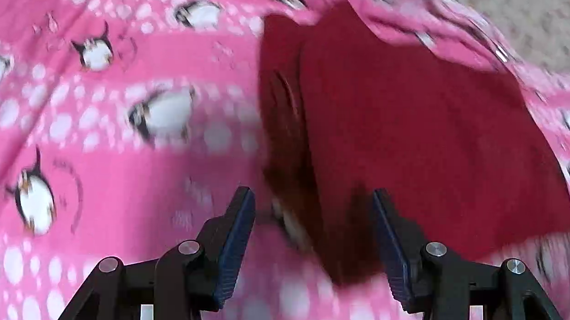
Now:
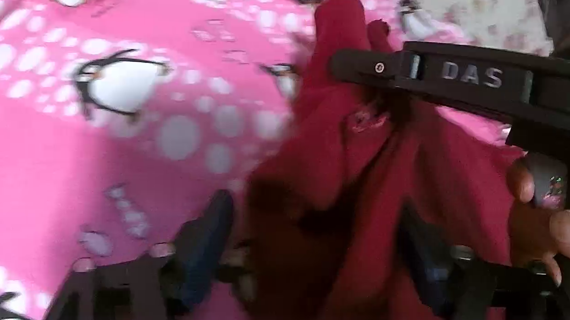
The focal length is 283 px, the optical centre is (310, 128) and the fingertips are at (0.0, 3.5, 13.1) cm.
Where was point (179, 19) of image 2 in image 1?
[188, 50]
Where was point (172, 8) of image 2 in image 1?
[180, 43]
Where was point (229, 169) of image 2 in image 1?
[258, 148]
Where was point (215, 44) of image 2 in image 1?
[223, 60]
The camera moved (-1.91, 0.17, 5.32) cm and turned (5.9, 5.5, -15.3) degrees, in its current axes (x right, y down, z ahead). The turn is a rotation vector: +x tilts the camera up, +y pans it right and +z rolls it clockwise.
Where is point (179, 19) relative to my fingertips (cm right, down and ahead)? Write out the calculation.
In image 1: (188, 50)
Lens distortion: too large to triangulate
Depth ≈ 16.8 cm
Right of the camera ≈ -9.0 cm
Down from the camera ≈ -7.5 cm
From the fingertips = (right, down, depth) − fingertips = (-9.0, -7.5, 16.8) − (0.0, 3.5, 13.1) = (-9.0, -11.0, 3.7) cm
If I closed now, would that point be between the fingertips? no
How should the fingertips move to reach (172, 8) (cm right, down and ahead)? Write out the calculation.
In image 1: (180, 43)
Lens distortion: too large to triangulate
Depth ≈ 17.3 cm
Right of the camera ≈ -9.9 cm
Down from the camera ≈ -8.7 cm
From the fingertips = (right, down, depth) − fingertips = (-9.9, -8.7, 17.3) − (0.0, 3.5, 13.1) = (-9.9, -12.2, 4.2) cm
If I closed now, would that point be between the fingertips? no
